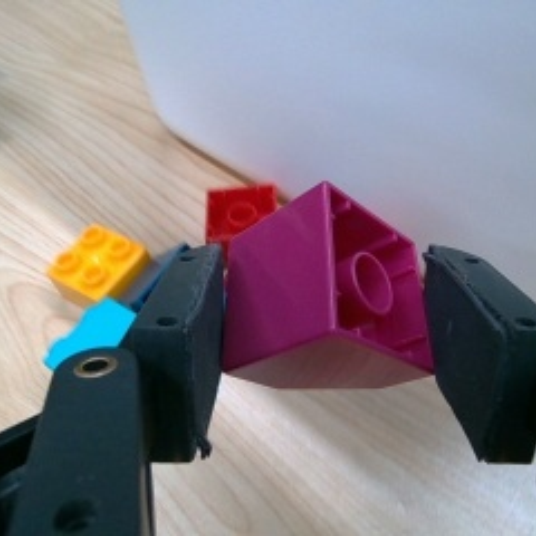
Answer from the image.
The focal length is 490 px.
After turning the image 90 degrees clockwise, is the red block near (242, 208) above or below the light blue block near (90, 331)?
below

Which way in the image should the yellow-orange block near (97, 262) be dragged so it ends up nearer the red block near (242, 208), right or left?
right

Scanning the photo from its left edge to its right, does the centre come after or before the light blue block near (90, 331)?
after

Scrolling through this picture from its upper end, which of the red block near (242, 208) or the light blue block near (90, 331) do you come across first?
the red block

